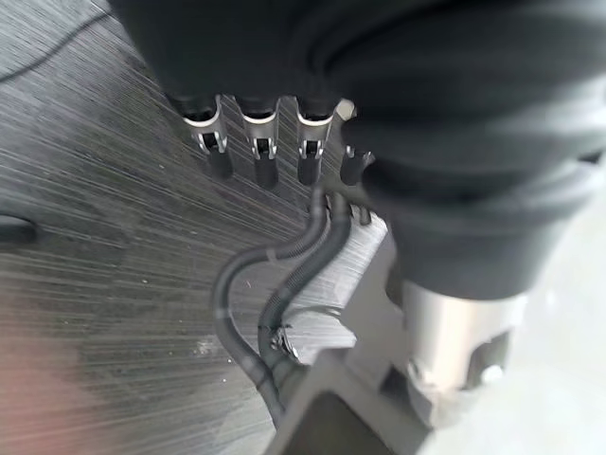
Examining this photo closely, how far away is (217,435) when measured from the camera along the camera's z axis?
1.226m

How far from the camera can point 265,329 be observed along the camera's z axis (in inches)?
20.79

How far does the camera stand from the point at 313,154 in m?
0.156

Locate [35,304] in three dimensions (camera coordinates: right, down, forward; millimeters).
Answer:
(-571, 132, 613)

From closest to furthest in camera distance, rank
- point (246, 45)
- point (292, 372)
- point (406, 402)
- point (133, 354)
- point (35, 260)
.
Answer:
point (246, 45)
point (406, 402)
point (292, 372)
point (35, 260)
point (133, 354)

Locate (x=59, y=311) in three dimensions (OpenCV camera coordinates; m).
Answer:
(-0.550, 0.153, 0.649)

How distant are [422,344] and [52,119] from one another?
2.304ft

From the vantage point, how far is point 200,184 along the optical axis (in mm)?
752

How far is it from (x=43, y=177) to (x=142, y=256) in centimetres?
25.2

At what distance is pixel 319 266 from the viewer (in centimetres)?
52.1

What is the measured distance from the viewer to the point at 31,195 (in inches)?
21.39

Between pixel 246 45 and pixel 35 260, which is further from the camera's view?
pixel 35 260

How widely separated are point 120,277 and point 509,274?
0.819 meters

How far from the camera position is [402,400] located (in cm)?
18.7

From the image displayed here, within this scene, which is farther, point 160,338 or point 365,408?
point 160,338

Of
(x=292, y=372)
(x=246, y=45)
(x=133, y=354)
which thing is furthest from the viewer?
(x=133, y=354)

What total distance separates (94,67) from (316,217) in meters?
0.486

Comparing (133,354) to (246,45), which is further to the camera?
(133,354)

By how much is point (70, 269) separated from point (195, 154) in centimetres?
37.2

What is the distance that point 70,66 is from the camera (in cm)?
51.1

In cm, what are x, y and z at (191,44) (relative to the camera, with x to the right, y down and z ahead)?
(-2.6, -4.3, 6.5)

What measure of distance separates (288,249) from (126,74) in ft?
1.506

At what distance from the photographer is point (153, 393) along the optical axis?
91.9 cm
